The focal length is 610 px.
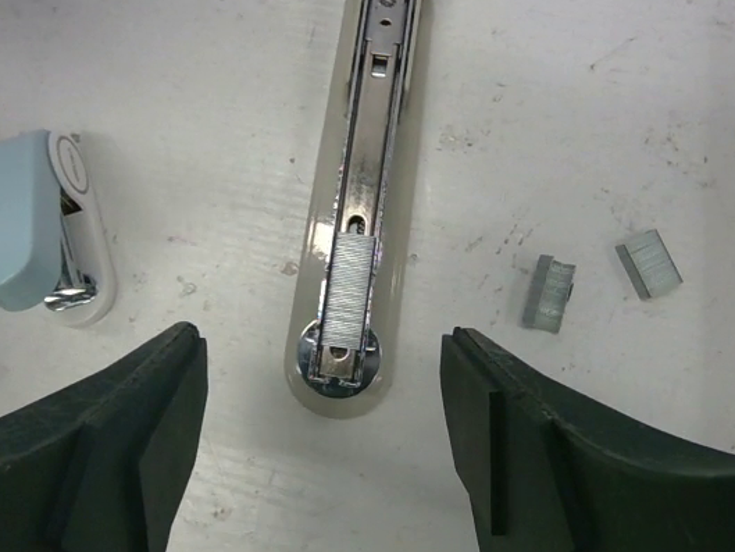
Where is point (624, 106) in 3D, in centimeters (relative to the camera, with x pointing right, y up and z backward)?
(9.2, 6.1, -21.9)

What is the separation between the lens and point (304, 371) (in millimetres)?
202

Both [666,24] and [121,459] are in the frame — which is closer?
[121,459]

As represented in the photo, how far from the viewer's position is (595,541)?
0.067 m

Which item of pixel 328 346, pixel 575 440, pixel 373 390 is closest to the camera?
pixel 575 440

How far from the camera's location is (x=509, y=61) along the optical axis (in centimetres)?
22.0

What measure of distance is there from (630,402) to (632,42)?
129mm

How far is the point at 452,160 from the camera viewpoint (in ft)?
0.712

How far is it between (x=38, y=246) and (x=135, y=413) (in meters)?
0.097

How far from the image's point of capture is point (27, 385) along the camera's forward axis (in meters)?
0.209

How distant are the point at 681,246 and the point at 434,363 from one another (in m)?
0.096

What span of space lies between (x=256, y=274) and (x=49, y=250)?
0.068m

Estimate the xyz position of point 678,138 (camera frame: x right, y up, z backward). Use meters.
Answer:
(0.110, 0.049, -0.219)

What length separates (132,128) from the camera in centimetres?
21.7

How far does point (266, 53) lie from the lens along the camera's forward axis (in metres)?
0.220

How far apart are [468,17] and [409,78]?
2.02 inches

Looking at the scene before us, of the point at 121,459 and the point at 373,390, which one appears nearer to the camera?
the point at 121,459

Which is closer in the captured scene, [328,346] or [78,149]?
[328,346]

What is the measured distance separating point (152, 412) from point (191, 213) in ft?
0.406

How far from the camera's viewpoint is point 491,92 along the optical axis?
8.63 inches

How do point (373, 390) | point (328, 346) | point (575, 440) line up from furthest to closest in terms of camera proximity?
point (373, 390), point (328, 346), point (575, 440)

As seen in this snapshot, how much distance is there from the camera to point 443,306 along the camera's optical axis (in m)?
0.213

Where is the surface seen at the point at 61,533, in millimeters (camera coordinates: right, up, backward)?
(-36, -30, -69)
